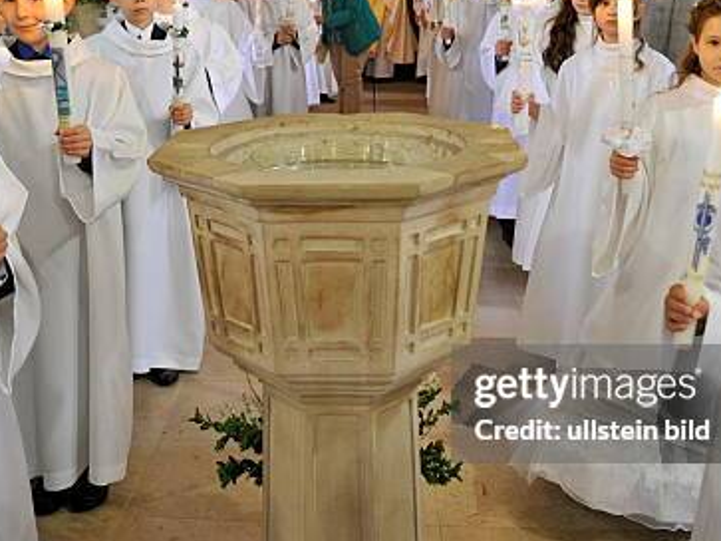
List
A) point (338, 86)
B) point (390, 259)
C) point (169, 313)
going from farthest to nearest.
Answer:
1. point (338, 86)
2. point (169, 313)
3. point (390, 259)

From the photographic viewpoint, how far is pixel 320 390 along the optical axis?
2.16 metres

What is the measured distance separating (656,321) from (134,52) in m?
2.42

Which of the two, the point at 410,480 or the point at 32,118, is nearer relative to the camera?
the point at 410,480

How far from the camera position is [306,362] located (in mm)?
2108

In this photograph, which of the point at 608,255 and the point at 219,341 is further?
the point at 608,255

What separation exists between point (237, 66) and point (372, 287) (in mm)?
3827

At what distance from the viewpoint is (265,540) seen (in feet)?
8.28

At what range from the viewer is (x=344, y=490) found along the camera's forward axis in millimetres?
2351

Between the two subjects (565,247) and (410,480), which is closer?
(410,480)

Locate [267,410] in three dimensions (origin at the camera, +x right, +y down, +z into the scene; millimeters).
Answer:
(-219, 328, 2465)

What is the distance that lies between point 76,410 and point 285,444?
1.28 m

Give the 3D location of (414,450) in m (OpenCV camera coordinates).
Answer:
(0.13, 0.42, 2.48)

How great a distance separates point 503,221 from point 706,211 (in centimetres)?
528

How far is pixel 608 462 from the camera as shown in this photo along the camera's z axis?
3503 mm

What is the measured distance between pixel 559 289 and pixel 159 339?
1767 mm

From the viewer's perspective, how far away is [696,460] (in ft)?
11.5

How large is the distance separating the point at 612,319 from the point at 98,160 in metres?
1.88

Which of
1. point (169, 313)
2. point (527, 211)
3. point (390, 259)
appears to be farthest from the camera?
point (527, 211)

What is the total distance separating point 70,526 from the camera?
3465mm

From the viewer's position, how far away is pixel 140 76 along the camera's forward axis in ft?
14.8

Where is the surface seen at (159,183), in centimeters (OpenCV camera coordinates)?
(-89, -38, 464)

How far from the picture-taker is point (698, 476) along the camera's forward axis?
343 cm
